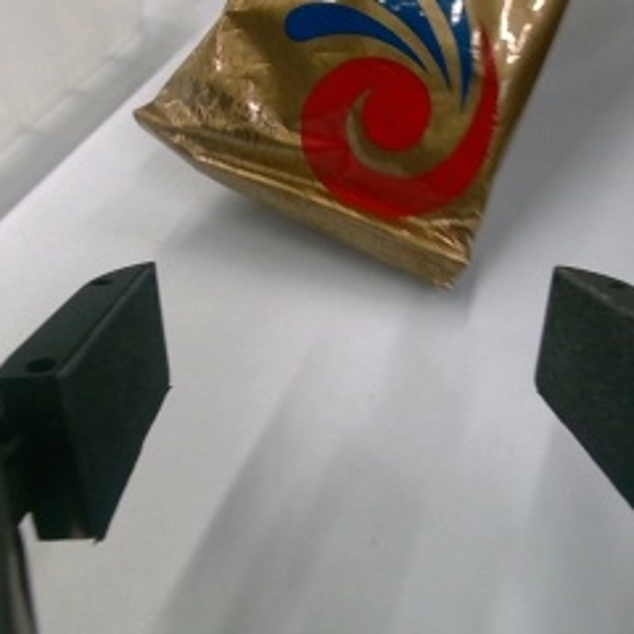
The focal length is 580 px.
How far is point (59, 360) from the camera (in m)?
0.073
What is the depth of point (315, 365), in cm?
15.0
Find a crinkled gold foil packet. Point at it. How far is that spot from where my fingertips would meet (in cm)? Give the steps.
Where the fingertips would meet: pixel (365, 327), depth ≈ 11.2 cm
Crinkled gold foil packet: pixel (339, 104), depth ≈ 14.6 cm
Forward = object depth - fingertip depth = 14.6 - 11.2 = 3.4 cm
Right of the fingertips ≈ -0.4 cm
Down from the fingertips ≈ -5.6 cm
Total distance = sqrt(forward^2 + right^2 + down^2) = sqrt(3.4^2 + (-0.4)^2 + (-5.6)^2) = 6.6 cm
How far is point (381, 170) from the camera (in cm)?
14.7
